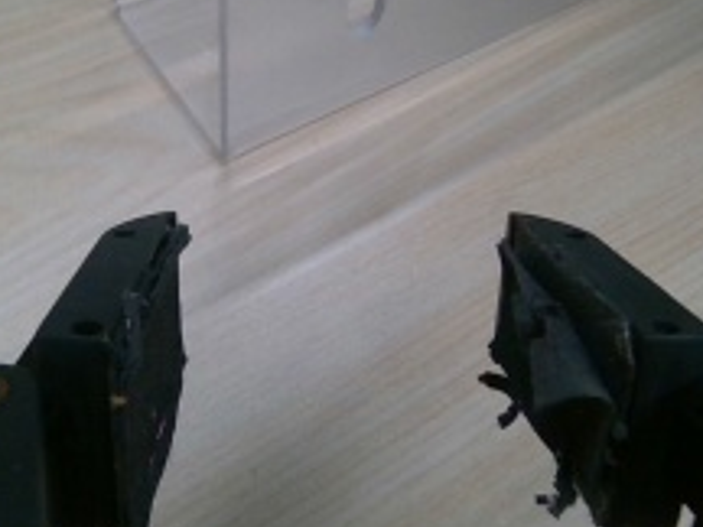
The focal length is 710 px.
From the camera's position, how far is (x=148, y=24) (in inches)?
7.67

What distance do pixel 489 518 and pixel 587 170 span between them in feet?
0.309

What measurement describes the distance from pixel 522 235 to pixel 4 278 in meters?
0.113

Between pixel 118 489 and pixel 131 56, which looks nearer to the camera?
pixel 118 489

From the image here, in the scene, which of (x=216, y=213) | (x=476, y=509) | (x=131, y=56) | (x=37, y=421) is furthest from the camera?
(x=131, y=56)

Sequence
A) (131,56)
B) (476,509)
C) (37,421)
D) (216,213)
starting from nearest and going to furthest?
(37,421) < (476,509) < (216,213) < (131,56)

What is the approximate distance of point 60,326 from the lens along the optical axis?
0.233 feet

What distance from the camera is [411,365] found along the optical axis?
0.508 ft

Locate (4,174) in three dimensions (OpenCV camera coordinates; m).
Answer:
(-0.085, -0.022, 0.164)

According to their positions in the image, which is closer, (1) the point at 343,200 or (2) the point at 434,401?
(2) the point at 434,401

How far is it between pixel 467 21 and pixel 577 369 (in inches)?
5.25

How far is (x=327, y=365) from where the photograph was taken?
152mm

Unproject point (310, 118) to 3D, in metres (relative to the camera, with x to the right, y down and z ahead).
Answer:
(-0.011, -0.038, 0.183)

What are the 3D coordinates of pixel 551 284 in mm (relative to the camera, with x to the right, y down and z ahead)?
(25, 3, 93)

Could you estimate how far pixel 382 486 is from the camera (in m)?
0.141

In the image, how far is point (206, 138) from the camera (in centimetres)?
17.8

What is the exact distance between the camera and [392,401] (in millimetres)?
150

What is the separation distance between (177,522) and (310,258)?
6.4 cm

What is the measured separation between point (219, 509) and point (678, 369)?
3.57 inches

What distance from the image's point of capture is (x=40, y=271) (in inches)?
6.05

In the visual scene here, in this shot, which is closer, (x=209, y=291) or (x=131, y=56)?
(x=209, y=291)

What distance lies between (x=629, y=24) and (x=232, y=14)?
0.140 meters

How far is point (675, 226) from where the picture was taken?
0.604ft
